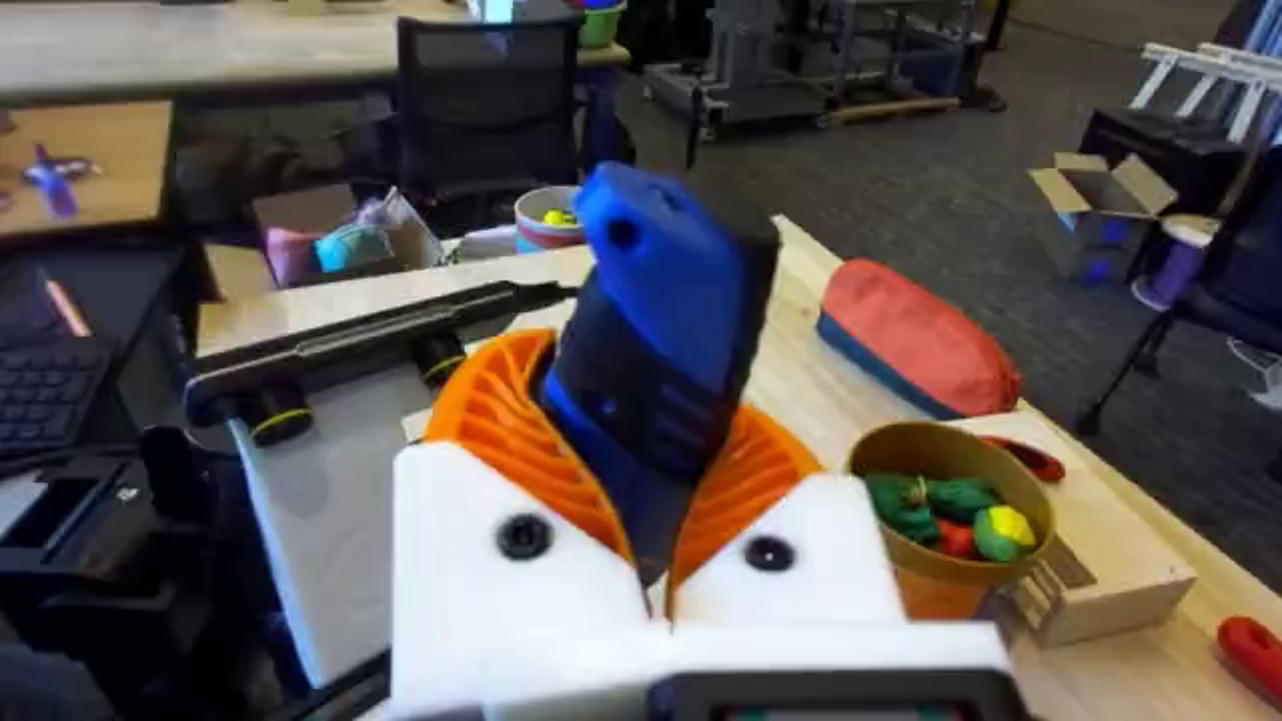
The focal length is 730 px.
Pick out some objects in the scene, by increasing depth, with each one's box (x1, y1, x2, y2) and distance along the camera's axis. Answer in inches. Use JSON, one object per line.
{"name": "cardboard box", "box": [949, 411, 1196, 645], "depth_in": 20.2}
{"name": "green toy vegetable", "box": [865, 473, 939, 545], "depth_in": 20.7}
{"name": "green toy vegetable", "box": [927, 477, 1000, 525], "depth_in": 21.1}
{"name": "brown bowl", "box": [847, 423, 1056, 585], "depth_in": 22.4}
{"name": "black keyboard", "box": [0, 338, 112, 455], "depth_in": 25.5}
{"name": "red pencil case", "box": [817, 260, 1020, 419], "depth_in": 28.8}
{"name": "white bucket", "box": [515, 186, 585, 252], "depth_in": 42.4}
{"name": "cardboard box", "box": [252, 184, 443, 286], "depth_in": 45.0}
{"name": "black office chair", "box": [397, 16, 579, 232], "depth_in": 75.1}
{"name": "cardboard box", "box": [1030, 152, 1178, 284], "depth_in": 108.3}

